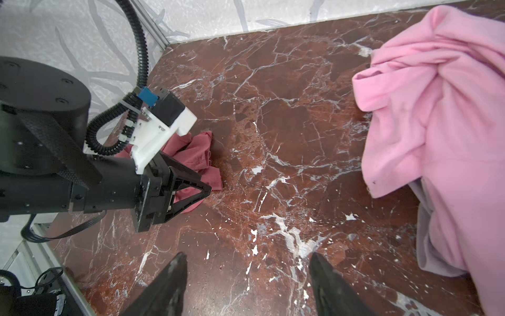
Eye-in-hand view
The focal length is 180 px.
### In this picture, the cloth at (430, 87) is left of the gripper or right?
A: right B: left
A

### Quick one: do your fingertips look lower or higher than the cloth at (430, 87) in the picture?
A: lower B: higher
A

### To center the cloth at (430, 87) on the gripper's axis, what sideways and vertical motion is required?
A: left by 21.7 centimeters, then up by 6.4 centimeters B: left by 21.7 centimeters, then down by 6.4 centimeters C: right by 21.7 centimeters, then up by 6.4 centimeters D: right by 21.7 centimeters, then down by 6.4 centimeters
C

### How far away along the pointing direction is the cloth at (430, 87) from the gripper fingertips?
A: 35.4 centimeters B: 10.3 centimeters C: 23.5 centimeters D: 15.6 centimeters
D

